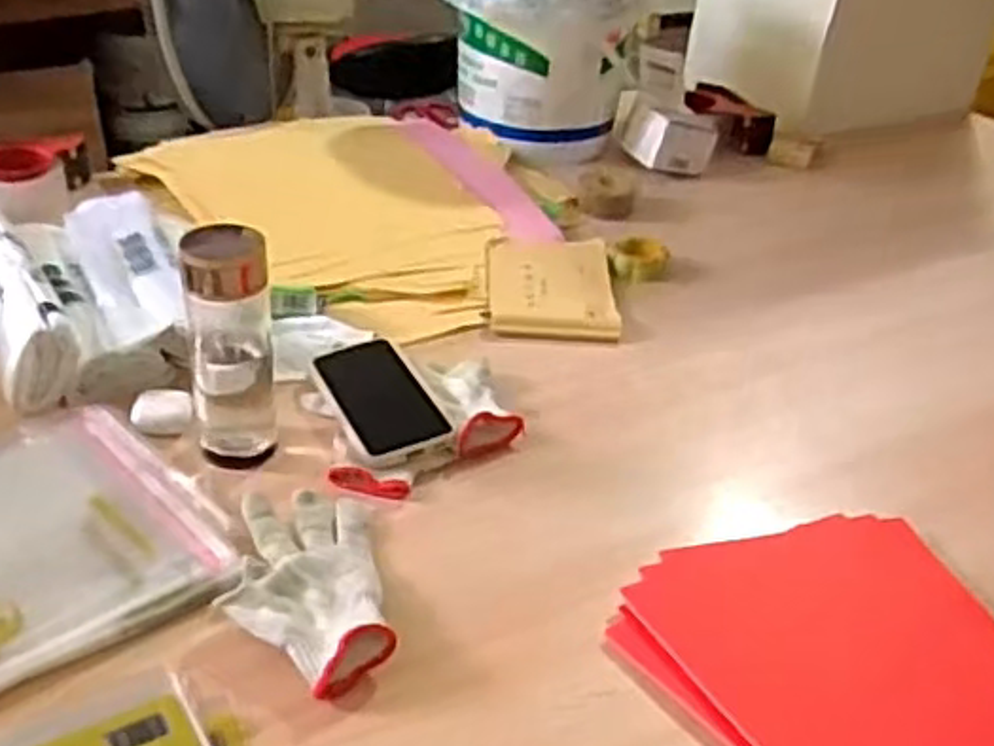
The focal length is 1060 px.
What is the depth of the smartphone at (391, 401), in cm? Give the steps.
Edges: (354, 343), (413, 454)
Real span parallel to the image plane: about 11.0 cm
Apparent span = sqrt((413 - 354)^2 + (454 - 343)^2) = 126 px
Depth = focal length * real span / apparent span = 1060 * 11.0 / 126 = 92.5 cm
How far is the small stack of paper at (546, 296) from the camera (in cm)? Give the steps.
Edges: (486, 290), (614, 290)
Real span parallel to the image plane: about 13.6 cm
Apparent span = 614 - 486 = 128 px
Depth = focal length * real span / apparent span = 1060 * 13.6 / 128 = 112.6 cm
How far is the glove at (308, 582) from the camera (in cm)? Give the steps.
Edges: (316, 491), (316, 699)
Real span parallel to the image plane: about 14.5 cm
Apparent span = 699 - 491 = 208 px
Depth = focal length * real span / apparent span = 1060 * 14.5 / 208 = 73.9 cm
